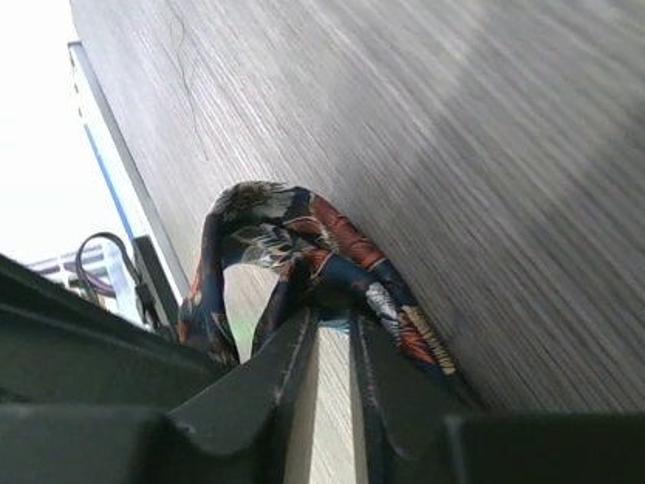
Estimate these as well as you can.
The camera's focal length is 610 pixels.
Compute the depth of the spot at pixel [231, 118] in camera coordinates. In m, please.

0.212 metres

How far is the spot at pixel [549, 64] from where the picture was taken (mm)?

85 millimetres

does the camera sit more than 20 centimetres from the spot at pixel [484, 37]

Nope

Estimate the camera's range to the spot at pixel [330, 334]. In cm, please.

18.4 centimetres

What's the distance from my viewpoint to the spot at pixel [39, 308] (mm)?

120 millimetres

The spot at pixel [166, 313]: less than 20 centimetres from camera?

Nope

